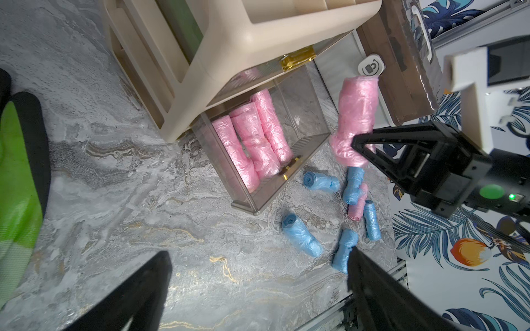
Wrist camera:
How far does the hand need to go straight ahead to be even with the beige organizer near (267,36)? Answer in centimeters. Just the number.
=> 5.2
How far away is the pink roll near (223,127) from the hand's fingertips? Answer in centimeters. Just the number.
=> 17.2
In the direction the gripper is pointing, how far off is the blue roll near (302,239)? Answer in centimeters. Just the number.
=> 20.7
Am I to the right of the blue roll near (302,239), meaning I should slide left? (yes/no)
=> No
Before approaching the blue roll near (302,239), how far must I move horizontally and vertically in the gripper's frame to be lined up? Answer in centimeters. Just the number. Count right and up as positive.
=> 8.7, -22.9
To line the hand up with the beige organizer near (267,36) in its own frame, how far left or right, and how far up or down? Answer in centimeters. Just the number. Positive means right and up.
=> 0.4, 9.7
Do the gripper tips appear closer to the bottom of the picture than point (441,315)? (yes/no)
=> No
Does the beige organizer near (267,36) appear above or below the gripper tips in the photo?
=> Above
